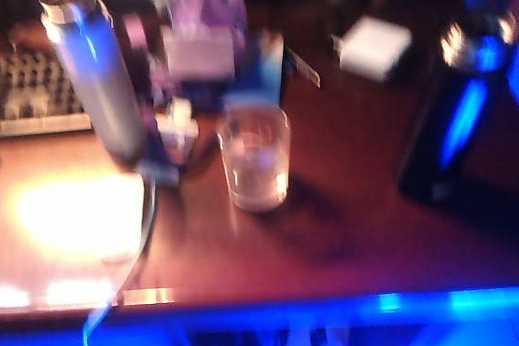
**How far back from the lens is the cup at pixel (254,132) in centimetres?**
From the viewpoint of this photo, the cup at pixel (254,132) is 50.0 centimetres away.

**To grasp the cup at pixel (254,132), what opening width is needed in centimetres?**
Width-wise, the cup at pixel (254,132) comes in at 7.3 centimetres.

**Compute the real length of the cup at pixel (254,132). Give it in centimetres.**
The physical length of the cup at pixel (254,132) comes to roughly 12.2 centimetres.

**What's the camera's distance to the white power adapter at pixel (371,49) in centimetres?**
Measured from the camera, the white power adapter at pixel (371,49) is 61.0 centimetres away.

